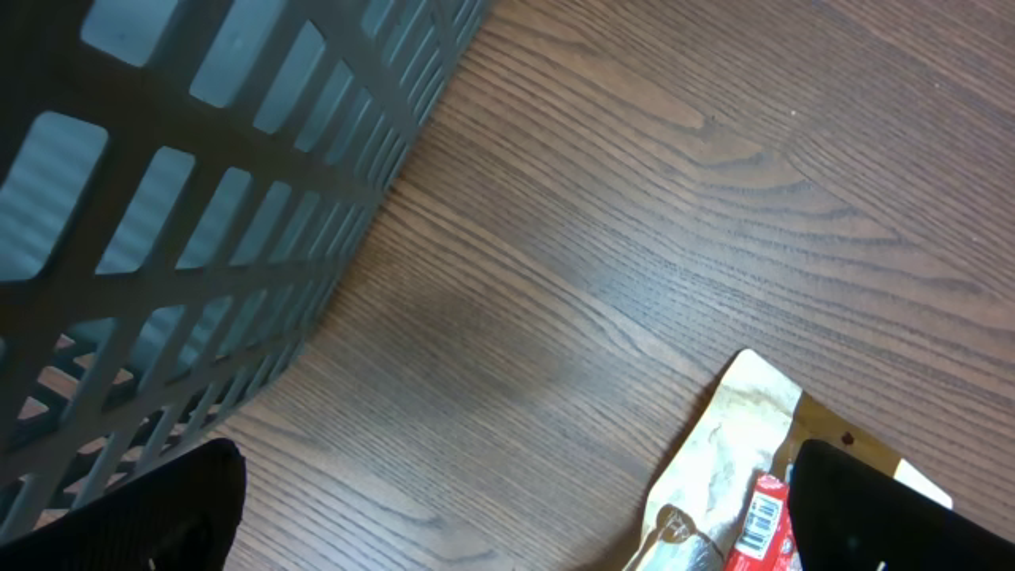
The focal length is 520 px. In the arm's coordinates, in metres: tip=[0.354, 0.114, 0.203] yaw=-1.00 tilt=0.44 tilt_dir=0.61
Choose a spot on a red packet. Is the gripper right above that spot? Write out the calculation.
Red packet: pixel (763, 540)
Going straight down, the gripper lands at: (514, 337)
Gap right in the image ≈ 0.137 m
Gap up in the image ≈ -0.106 m
Image right, in the arm's axes = (cos(yaw), sin(yaw)) = (cos(-1.00), sin(-1.00)) = (0.540, -0.841)
Image up, in the arm's axes = (-sin(yaw), cos(yaw)) = (0.841, 0.540)
Move = gap right × image right + gap up × image up = 0.137 × (0.540, -0.841) + (-0.106) × (0.841, 0.540) = (-0.015, -0.172) m
Target = tip + move = (0.354, 0.114) + (-0.015, -0.172) = (0.339, -0.058) m
Length of the move = √((-0.015)² + (-0.172)²) = 0.173 m
Lined up (within 0.02 m)? 0.173 ≥ 0.02, so no
